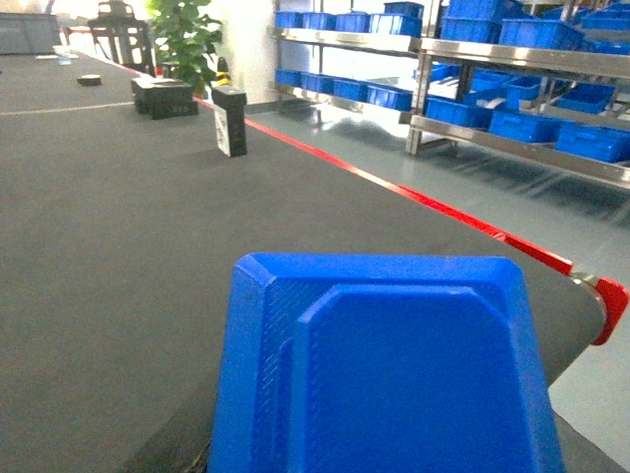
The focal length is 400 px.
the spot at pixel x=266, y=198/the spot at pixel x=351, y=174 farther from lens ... spot at pixel x=351, y=174
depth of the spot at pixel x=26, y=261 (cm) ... 51.1
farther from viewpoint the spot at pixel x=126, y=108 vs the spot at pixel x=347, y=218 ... spot at pixel x=126, y=108
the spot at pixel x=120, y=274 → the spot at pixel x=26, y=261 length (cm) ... 12.9
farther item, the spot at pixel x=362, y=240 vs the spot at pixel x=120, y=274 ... spot at pixel x=362, y=240
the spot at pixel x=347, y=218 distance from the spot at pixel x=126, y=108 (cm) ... 97.8
